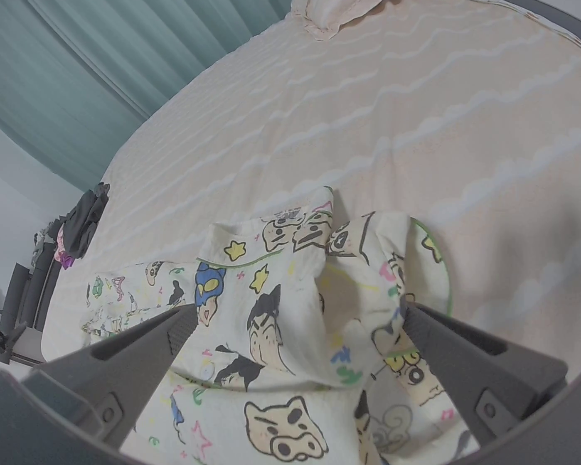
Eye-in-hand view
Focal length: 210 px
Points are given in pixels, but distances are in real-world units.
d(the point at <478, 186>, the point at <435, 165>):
3.7 cm
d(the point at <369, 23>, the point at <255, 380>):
57.2 cm
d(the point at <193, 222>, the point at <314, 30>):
53.5 cm
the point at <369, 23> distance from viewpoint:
29.6 cm
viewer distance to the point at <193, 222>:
28.3 cm
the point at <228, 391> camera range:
13.0 cm
